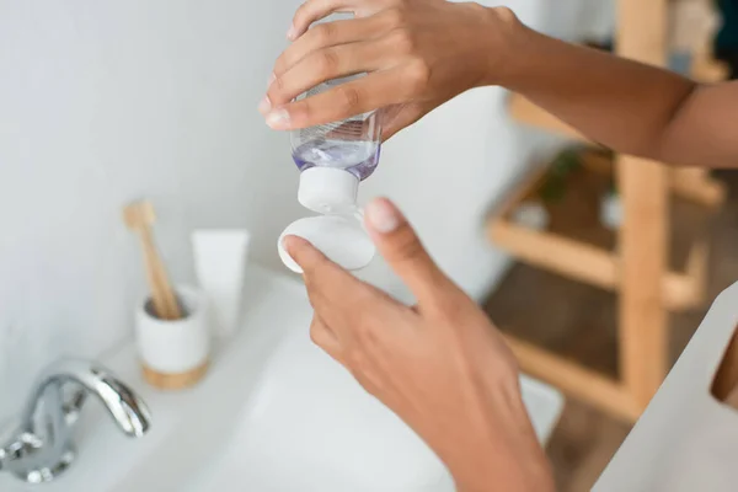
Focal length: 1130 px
Width-wise, the ceramic toothbrush holder located at x=175, y=342 comes in at 7 centimetres.
A grasp on the white tube located at x=222, y=273 requires a jaw opening of about 5 centimetres.
Seen from the camera, the ceramic toothbrush holder located at x=175, y=342 lies at a depth of 110 centimetres.
The straight-line distance between the white tube located at x=222, y=273 and the toothbrush located at x=151, y=260 is 10 centimetres.
